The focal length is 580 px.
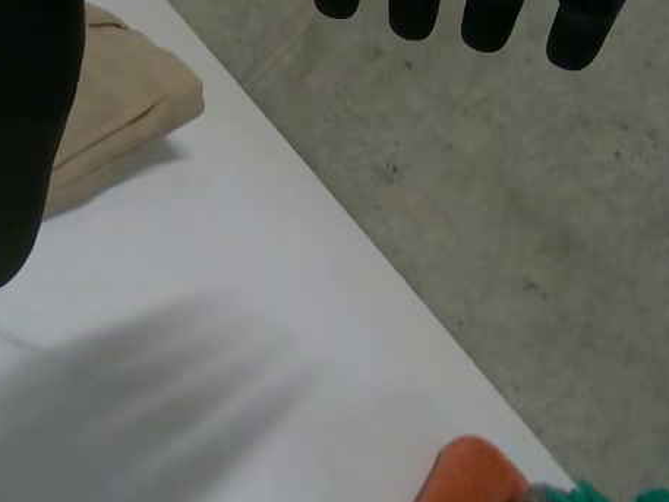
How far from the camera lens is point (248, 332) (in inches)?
14.27

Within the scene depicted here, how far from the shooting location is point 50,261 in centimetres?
27.7

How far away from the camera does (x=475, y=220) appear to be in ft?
2.170

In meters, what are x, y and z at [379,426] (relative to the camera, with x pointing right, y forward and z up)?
(0.031, 0.408, -0.123)

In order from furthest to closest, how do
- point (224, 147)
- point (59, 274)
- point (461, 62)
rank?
point (461, 62) > point (224, 147) > point (59, 274)

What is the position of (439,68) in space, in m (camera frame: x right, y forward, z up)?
(0.118, 0.650, 0.206)

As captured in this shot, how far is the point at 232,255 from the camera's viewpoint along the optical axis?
41.3 cm

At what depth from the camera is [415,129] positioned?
669 mm

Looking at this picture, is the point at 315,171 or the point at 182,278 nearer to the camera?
the point at 182,278

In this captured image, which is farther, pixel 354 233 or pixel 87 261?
pixel 354 233

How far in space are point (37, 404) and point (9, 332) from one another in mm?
34

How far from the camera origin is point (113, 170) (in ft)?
1.209

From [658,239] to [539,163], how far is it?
0.461ft

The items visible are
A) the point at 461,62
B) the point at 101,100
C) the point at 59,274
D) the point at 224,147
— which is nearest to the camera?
the point at 59,274

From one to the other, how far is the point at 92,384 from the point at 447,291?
49.6cm

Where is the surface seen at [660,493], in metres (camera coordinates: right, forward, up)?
(0.199, 0.362, -0.149)

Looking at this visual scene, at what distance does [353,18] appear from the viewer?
26.60 inches

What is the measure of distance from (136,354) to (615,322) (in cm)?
52.8

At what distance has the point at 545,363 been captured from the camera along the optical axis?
658 millimetres

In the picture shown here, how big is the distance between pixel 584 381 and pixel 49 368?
0.576m

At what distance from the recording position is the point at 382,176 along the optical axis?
69.0cm

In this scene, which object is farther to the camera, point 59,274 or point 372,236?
point 372,236

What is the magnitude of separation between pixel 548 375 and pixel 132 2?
0.628m
